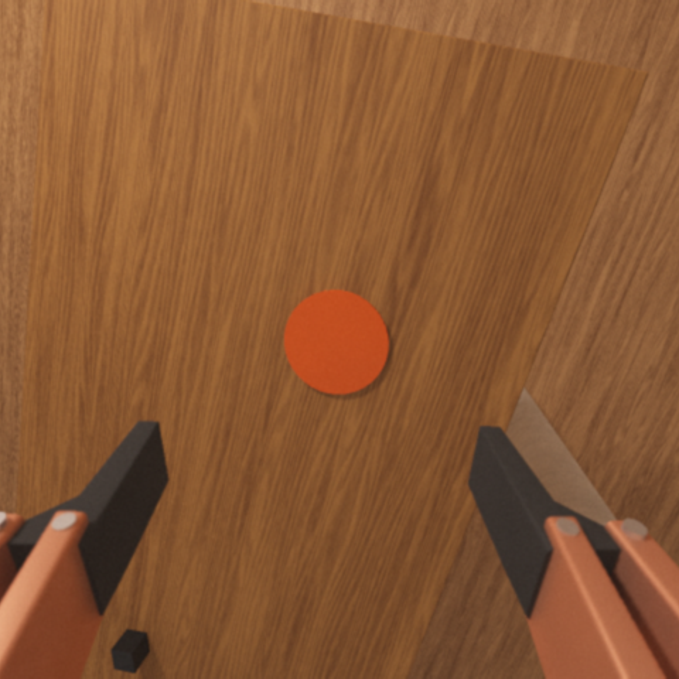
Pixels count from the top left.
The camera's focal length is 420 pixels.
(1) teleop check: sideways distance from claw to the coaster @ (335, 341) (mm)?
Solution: About 11 mm to the right.
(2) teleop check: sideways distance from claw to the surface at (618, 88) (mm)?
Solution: About 217 mm to the right.
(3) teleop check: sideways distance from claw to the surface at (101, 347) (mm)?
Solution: About 241 mm to the left.
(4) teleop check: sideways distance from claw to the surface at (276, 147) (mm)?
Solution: About 41 mm to the left.
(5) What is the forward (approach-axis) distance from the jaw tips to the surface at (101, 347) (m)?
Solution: Roughly 0.306 m.
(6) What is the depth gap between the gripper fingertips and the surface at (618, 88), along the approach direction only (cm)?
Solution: About 24.7 cm, forward only.
